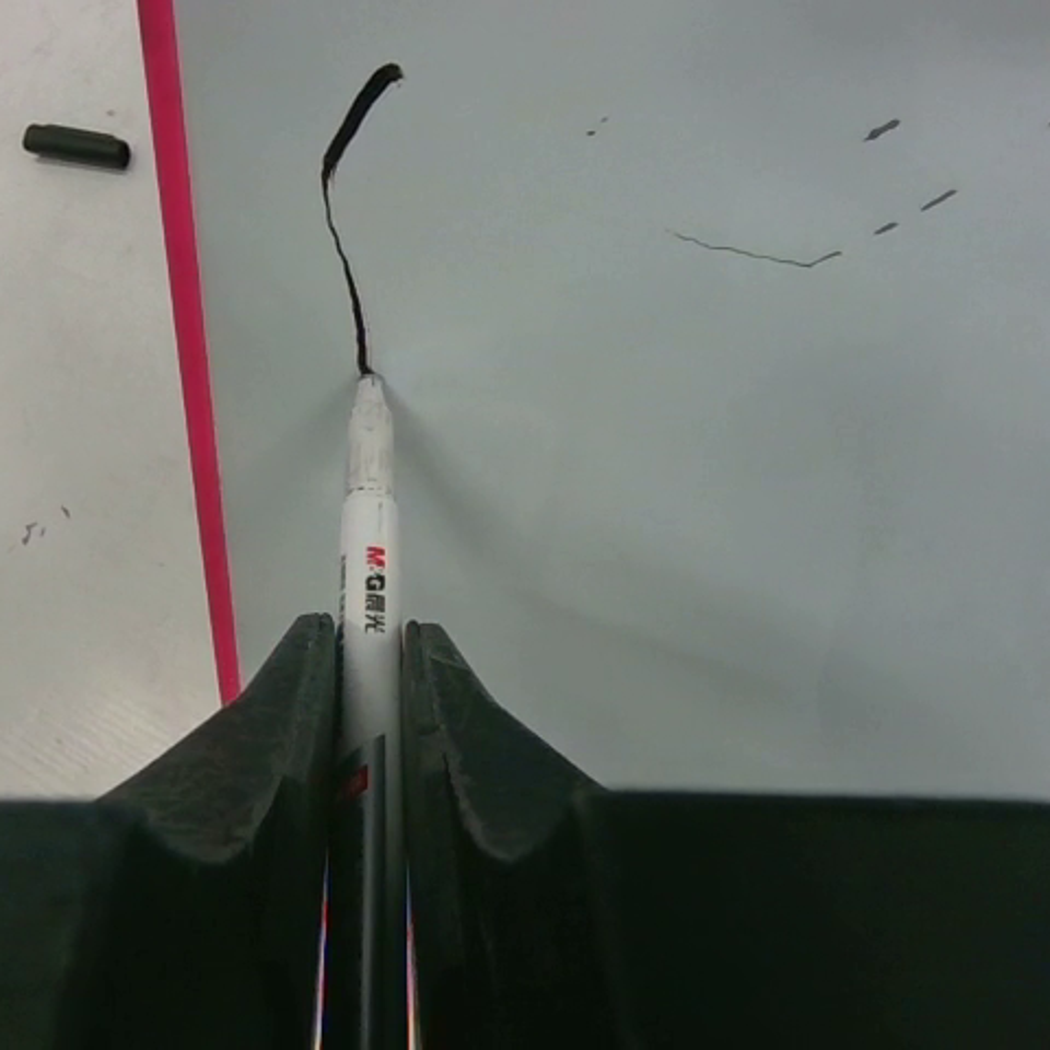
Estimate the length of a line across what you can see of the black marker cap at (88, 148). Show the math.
Actual size ≈ 4.6 cm
Endpoints: (22, 138), (132, 156)
Apparent size = √((132 − 22)² + (156 − 138)²) = 111 px
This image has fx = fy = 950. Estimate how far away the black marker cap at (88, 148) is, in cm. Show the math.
Distance from the camera = focal length × actual size ÷ apparent size = 950 × 4.6 ÷ 111 = 39.4 cm
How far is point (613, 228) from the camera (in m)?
0.148
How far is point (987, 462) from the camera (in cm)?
15.7
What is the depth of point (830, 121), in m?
0.131
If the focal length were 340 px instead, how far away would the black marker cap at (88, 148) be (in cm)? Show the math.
Distance from the camera = focal length × actual size ÷ apparent size = 340 × 4.6 ÷ 111 = 14.1 cm
